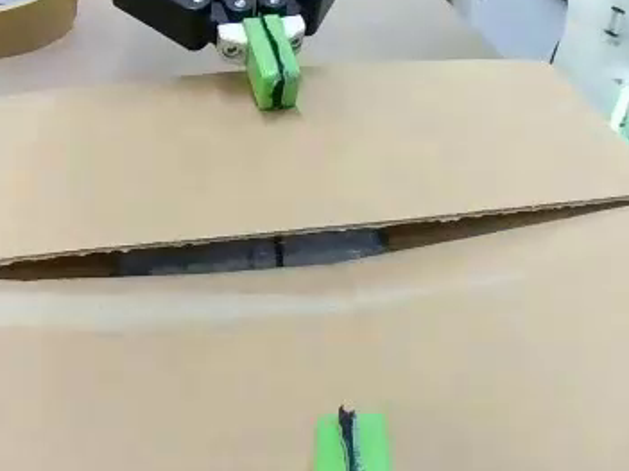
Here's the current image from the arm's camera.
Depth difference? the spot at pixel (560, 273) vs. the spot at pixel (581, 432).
46 mm

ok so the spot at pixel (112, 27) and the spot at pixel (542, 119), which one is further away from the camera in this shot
the spot at pixel (112, 27)

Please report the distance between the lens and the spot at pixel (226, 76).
300 mm

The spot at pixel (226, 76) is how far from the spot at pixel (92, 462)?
199 mm

